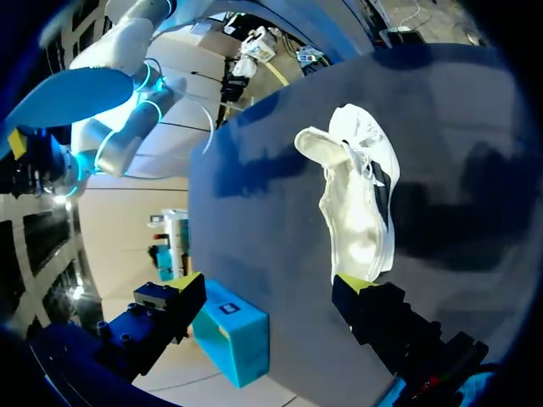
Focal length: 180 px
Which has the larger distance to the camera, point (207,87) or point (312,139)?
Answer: Point (207,87).
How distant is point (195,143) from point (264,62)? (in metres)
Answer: 1.34 m.
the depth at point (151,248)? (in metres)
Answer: 1.61 m.
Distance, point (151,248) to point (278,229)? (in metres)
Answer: 1.80 m.
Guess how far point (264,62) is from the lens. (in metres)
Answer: 1.61 m.
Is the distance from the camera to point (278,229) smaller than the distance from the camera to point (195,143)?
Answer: Yes.
